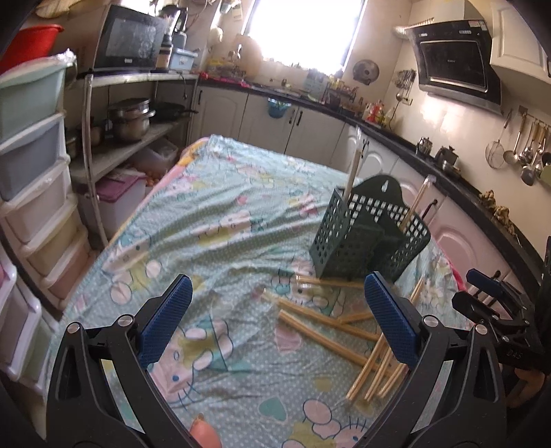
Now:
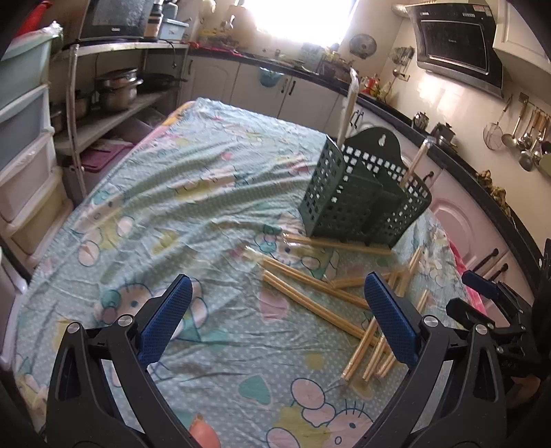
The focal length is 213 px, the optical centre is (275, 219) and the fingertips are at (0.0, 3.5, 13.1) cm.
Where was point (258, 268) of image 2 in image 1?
[274, 308]
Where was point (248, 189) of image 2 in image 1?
[264, 234]
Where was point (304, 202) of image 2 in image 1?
[315, 245]
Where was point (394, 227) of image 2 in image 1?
[397, 264]
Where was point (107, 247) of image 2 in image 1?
[138, 288]
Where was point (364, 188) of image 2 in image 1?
[367, 234]
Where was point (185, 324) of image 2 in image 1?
[213, 356]
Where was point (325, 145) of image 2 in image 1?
[333, 196]
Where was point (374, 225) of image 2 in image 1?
[378, 264]
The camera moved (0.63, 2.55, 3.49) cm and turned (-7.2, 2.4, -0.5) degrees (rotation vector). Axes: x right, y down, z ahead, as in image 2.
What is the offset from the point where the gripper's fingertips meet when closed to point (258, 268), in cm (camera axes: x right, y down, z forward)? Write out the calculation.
Match in image 1: (274, 308)
Lens distortion: too large to triangulate
Estimated depth ≈ 22.1 cm
Right of the camera = (x - centre x) · depth / focal length = (258 - 275) · 22.1 / 213 = -1.8 cm
Down from the camera = (y - centre y) · depth / focal length = (268 - 219) · 22.1 / 213 = 5.1 cm
From the fingertips = (right, down, depth) - fingertips = (-1.8, 5.1, 22.1) - (0.0, 3.5, 13.1) = (-1.8, 1.6, 9.0) cm
Would the fingertips close on that exact spot? no
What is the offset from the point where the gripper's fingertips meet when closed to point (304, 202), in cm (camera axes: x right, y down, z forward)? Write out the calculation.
Match in image 1: (315, 245)
Lens distortion: too large to triangulate
Estimated depth ≈ 30.9 cm
Right of the camera ≈ 4.4 cm
Down from the camera ≈ -2.6 cm
From the fingertips = (right, down, depth) - fingertips = (4.4, -2.6, 30.9) - (0.0, 3.5, 13.1) = (4.4, -6.1, 17.8) cm
Would the fingertips close on that exact spot? no
